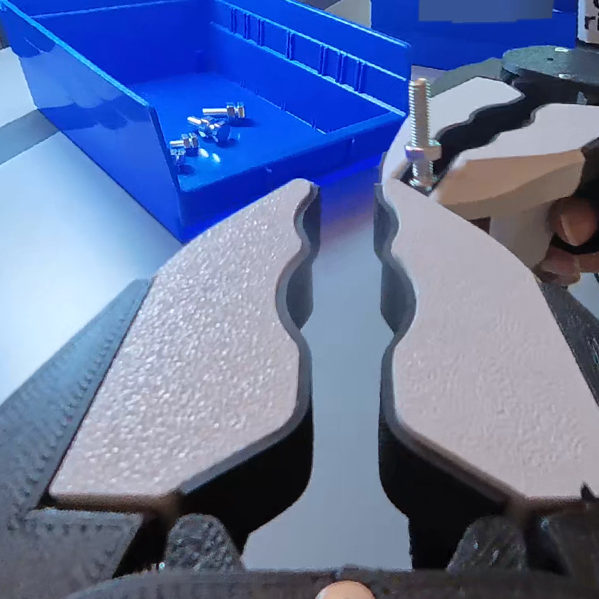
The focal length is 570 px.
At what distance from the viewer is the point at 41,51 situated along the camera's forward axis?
42.6cm

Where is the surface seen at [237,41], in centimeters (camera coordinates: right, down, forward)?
(-6.1, -26.7, 56.0)

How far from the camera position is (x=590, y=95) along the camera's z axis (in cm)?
20.6

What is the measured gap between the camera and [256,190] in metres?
0.379

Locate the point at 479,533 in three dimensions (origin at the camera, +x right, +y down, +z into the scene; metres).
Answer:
(0.019, 0.023, 0.062)

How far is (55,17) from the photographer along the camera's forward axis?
1.632ft

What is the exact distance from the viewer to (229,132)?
0.506 meters

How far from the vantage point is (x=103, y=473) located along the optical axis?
0.233 feet

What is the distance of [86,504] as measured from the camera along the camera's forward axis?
0.069m

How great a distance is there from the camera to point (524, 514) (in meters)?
0.065

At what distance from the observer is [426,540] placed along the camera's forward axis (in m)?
0.244
